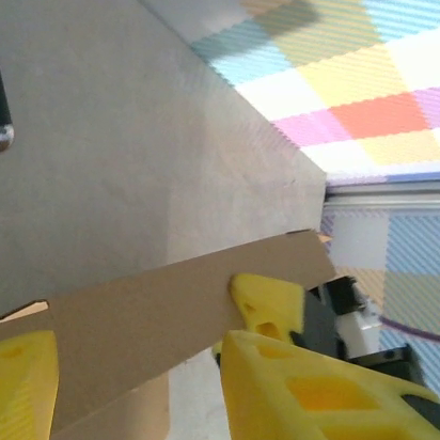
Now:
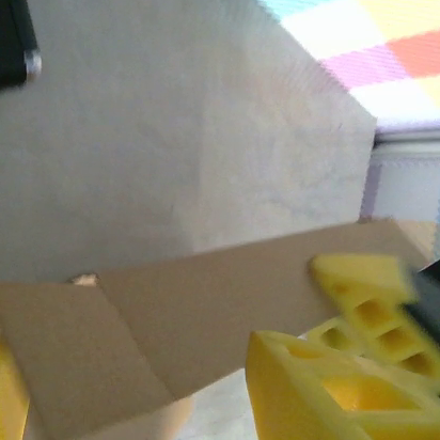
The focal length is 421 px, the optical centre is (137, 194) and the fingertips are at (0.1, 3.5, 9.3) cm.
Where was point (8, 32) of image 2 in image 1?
out of view
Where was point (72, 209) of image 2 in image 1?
[39, 267]
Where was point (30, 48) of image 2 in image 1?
[3, 120]
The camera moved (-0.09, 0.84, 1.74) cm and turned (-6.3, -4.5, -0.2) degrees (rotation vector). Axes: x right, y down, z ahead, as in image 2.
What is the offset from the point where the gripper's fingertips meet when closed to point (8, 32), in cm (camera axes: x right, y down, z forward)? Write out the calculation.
Same point in image 1: out of view, so can't triangulate
Estimated depth ≈ 21.0 cm
Right of the camera = (x - centre x) · depth / focal length = (8 - 137) · 21.0 / 421 = -6.4 cm
Down from the camera = (y - centre y) · depth / focal length = (32 - 194) · 21.0 / 421 = -8.1 cm
From the fingertips = (right, down, depth) - fingertips = (-6.4, -8.1, 21.0) - (0.1, 3.5, 9.3) = (-6.5, -11.6, 11.7) cm
Between the fingers? no
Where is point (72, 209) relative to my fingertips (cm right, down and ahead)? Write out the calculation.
Same point in image 1: (39, 267)
Lens distortion: small
Corrected for the turn = (39, 267) rotated by (6.3, 4.5, 0.2) degrees = (74, 219)
Parallax in y = 219 - 209 = 10 px
Pixels from centre = 219 - 194 = 25 px
Depth = (focal length · move down - pixels from centre · move ahead) / parallax = (421 · 0.84 - 25 · 1.74) / 10 = (353.64 - 43.5) / 10 = 310.14 / 10 = 31.0 cm
Right of the camera = (x - centre x) · depth / focal length = (72 - 137) · 31.0 / 421 = -4.8 cm
Down from the camera = (y - centre y) · depth / focal length = (209 - 194) · 31.0 / 421 = 1.1 cm
From the fingertips = (right, down, depth) - fingertips = (-4.8, 1.1, 31.0) - (0.1, 3.5, 9.3) = (-4.9, -2.4, 21.7) cm
Between the fingers? no
